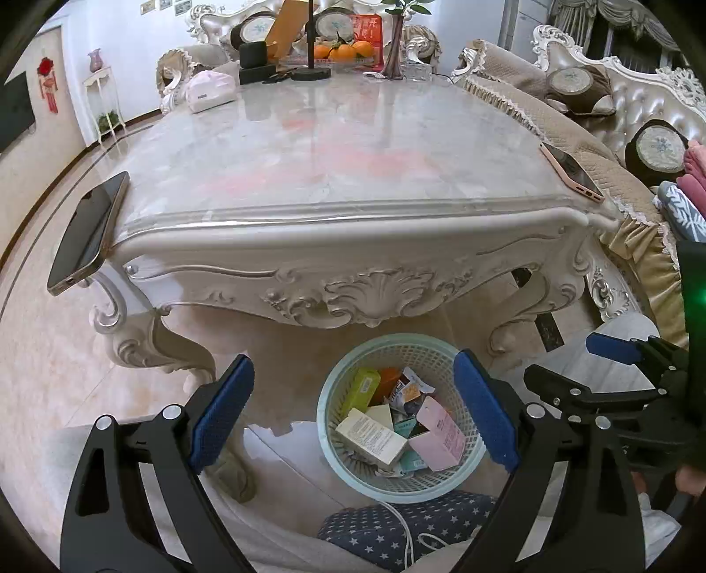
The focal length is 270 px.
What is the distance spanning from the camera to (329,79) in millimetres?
505

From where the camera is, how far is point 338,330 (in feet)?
2.18

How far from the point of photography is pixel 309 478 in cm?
45.8

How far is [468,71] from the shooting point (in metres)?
1.06

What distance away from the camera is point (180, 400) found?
51.4 centimetres

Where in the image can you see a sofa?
(615, 121)

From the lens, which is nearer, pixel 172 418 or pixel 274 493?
pixel 172 418

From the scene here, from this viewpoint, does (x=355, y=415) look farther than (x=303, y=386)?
No

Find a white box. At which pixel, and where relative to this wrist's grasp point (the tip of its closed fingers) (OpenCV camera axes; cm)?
(371, 436), offset (2.6, 17.3, 20.2)

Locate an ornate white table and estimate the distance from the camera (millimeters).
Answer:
(344, 273), 269 millimeters

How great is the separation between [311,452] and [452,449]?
31.8 centimetres

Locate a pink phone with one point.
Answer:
(573, 171)

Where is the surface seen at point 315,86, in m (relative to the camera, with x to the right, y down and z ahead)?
(-0.078, -0.421, 0.455)

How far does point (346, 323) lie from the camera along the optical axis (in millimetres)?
339

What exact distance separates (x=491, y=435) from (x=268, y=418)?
1.863 ft

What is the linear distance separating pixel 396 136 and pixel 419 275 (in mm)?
161

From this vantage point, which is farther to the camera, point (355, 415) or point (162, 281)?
point (355, 415)

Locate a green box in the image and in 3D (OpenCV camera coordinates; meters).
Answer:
(362, 388), at (0.015, 0.156, 0.391)

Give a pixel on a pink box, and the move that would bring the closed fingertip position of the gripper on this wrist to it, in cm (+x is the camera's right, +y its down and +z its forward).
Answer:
(441, 433), offset (12.2, 16.8, 18.7)

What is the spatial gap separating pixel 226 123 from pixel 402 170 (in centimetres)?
28.0

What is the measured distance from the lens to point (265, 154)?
237 mm

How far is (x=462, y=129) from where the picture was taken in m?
0.32

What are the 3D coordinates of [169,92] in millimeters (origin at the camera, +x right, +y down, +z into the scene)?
(-1073, -1139, 1004)
